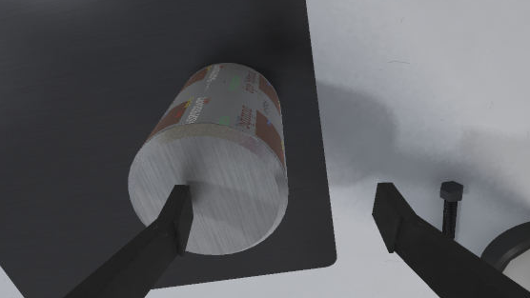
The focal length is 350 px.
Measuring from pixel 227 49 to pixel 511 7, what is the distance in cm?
18.4

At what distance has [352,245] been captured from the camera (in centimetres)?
31.6

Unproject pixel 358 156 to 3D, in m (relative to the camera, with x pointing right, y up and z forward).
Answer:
(0.073, -0.006, 0.272)

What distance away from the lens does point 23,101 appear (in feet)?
0.83

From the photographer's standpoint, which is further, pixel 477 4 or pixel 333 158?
pixel 333 158

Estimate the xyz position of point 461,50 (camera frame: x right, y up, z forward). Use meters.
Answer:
(0.132, 0.066, 0.234)

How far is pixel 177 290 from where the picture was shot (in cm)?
34.5

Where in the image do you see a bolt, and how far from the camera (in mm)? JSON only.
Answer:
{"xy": [450, 205], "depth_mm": 279}

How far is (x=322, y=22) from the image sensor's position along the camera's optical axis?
0.23 metres

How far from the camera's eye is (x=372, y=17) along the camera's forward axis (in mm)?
224

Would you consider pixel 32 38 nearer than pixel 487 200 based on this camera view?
Yes

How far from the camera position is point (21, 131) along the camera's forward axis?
26.4cm

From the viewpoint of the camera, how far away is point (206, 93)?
0.18 meters

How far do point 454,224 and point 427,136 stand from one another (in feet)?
0.27

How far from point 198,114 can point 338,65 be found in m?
0.12

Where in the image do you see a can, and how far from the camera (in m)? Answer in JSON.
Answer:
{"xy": [217, 160], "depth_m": 0.148}

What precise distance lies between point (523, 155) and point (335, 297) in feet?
0.69

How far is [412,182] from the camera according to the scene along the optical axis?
0.928 feet
